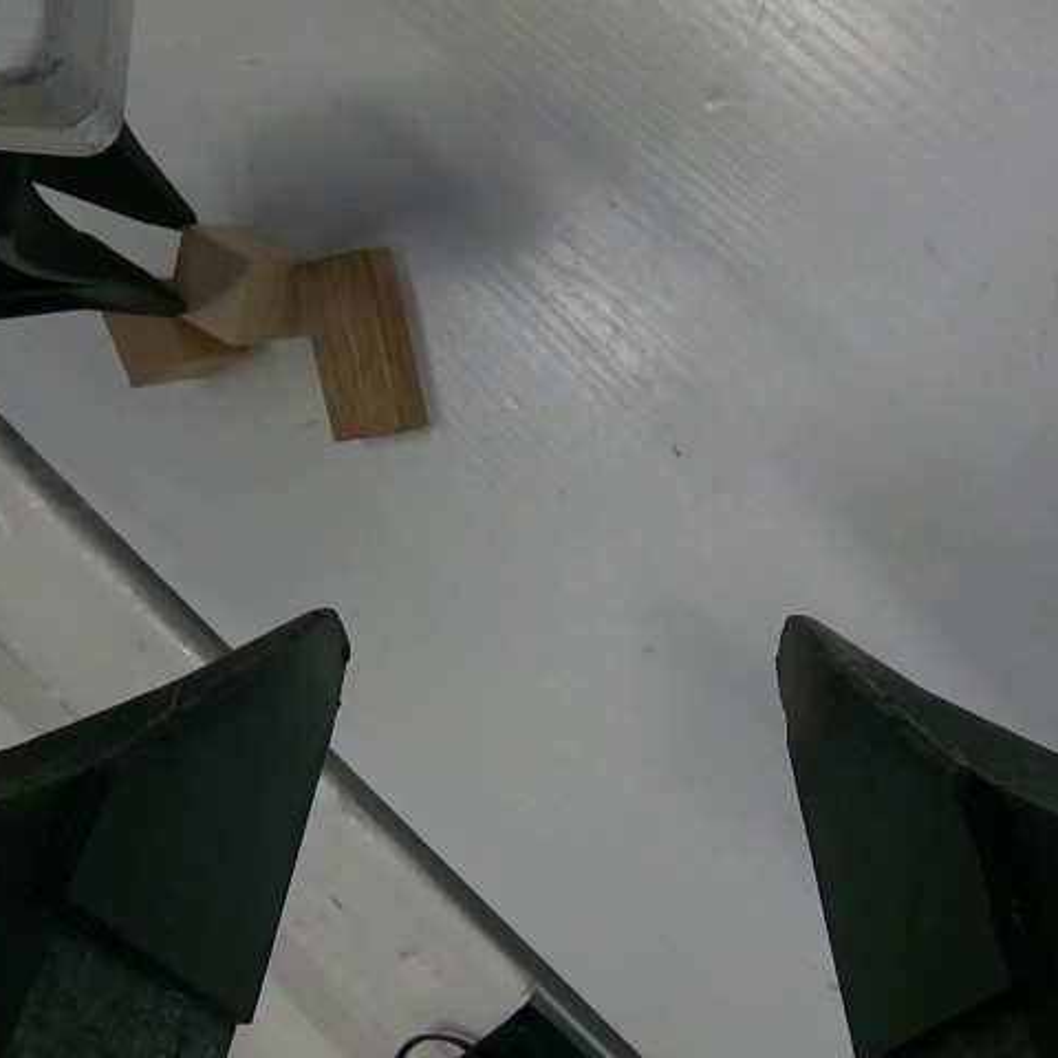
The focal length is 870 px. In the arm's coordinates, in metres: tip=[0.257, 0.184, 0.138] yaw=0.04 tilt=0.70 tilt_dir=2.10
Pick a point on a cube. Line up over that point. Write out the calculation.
Cube: pixel (230, 283)
Spot straight below the gripper: (729, 480)
Gap right in the picture: about -0.156 m
Gap up in the picture: about 0.058 m
Picture right, in the arm's axes = (cos(yaw), sin(yaw)) = (cos(0.04), sin(0.04)) = (0.999, 0.040)
Picture up, in the arm's axes = (-sin(yaw), cos(yaw)) = (-0.040, 0.999)
Move = gap right * picture right + gap up * picture up = -0.156 * (0.999, 0.040) + 0.058 * (-0.040, 0.999) = (-0.158, 0.052) m
New position = tip + move = (0.257, 0.184) + (-0.158, 0.052) = (0.099, 0.236) m
Distance to move = sqrt((-0.158)^2 + 0.052^2) = 0.166 m
Lined up to begin with (within 0.02 m)? 0.166 >= 0.02, so no
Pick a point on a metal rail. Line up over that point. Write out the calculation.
Metal rail: pixel (197, 642)
Spot straight below the gripper: (729, 480)
Gap right in the picture: about -0.224 m
Gap up in the picture: about -0.087 m
Picture right, in the arm's axes = (cos(yaw), sin(yaw)) = (cos(0.04), sin(0.04)) = (0.999, 0.040)
Picture up, in the arm's axes = (-sin(yaw), cos(yaw)) = (-0.040, 0.999)
Move = gap right * picture right + gap up * picture up = -0.224 * (0.999, 0.040) + (-0.087) * (-0.040, 0.999) = (-0.220, -0.096) m
New position = tip + move = (0.257, 0.184) + (-0.220, -0.096) = (0.037, 0.088) m
Distance to move = sqrt((-0.220)^2 + (-0.096)^2) = 0.240 m
Lined up to begin with (within 0.02 m)? 0.240 >= 0.02, so no
